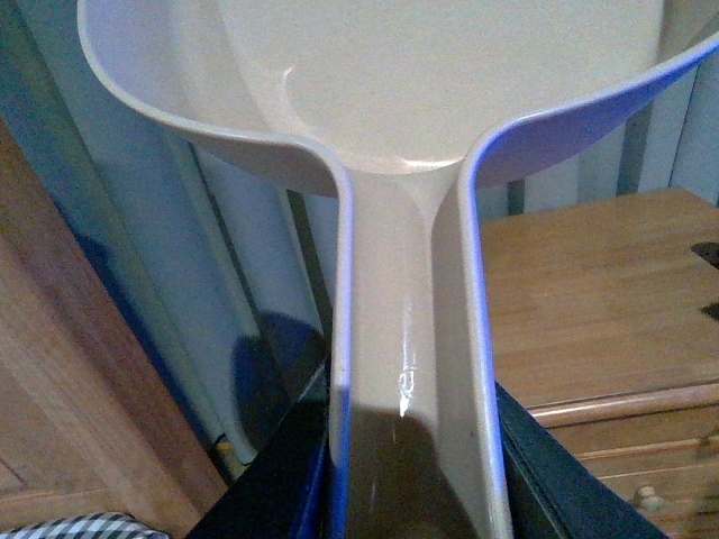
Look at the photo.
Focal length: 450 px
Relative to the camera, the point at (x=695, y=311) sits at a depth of 49.3 cm.
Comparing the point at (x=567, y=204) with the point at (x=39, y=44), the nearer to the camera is the point at (x=39, y=44).
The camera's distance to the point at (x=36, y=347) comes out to 31.0 cm.
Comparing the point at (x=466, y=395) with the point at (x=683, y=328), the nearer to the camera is the point at (x=466, y=395).
